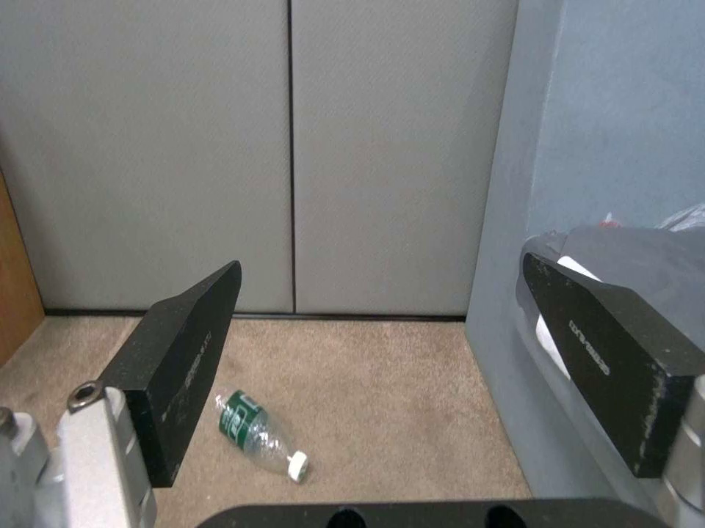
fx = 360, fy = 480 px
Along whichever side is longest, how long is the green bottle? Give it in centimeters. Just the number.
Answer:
20.5
